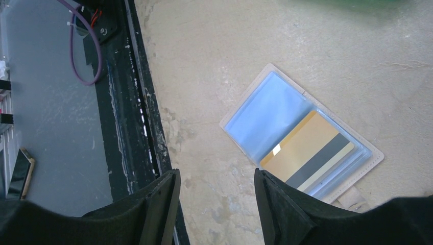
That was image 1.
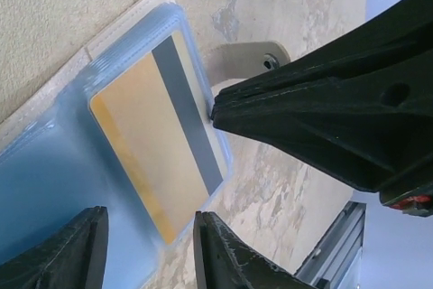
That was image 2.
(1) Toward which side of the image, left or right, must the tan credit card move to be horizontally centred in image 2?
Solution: right
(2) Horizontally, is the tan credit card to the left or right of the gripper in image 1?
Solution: right
